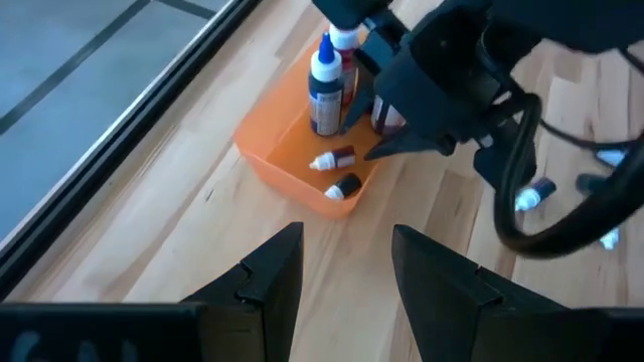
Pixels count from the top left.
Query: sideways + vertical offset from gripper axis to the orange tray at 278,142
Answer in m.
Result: Move 0.062 metres left and 0.024 metres down.
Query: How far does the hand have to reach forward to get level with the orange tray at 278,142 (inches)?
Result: That'd be 10.1 inches.
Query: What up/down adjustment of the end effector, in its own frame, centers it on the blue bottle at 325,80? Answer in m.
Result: It's 0.042 metres up in the gripper's frame.
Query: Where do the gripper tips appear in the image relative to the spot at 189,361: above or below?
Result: In the image, the gripper tips are above the spot at 189,361.
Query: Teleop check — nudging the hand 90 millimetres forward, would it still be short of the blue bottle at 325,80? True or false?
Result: True.
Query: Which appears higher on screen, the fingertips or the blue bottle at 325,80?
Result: The blue bottle at 325,80 is higher in the picture.
